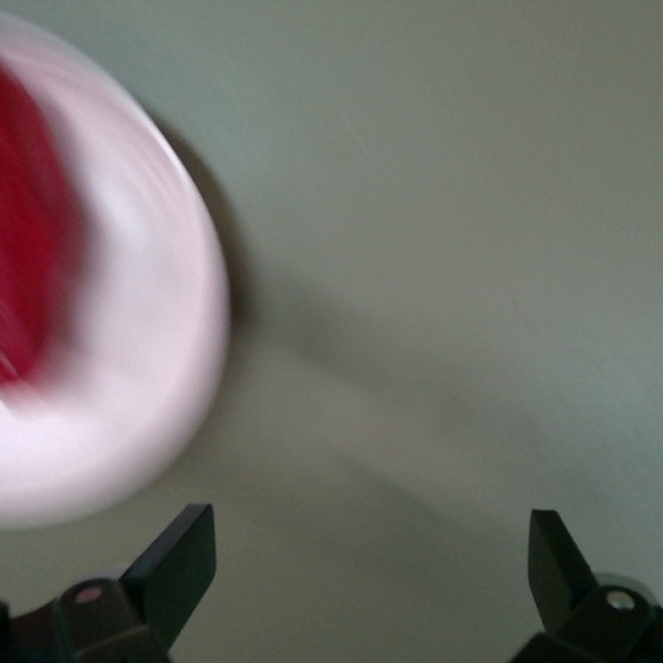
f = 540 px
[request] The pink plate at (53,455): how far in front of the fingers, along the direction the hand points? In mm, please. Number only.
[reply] 76
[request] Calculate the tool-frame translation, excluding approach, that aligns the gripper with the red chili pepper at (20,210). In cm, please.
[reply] left by 15.2, up by 11.0
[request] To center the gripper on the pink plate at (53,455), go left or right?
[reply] left
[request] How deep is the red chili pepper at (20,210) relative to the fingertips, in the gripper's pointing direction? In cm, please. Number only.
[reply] 6.9
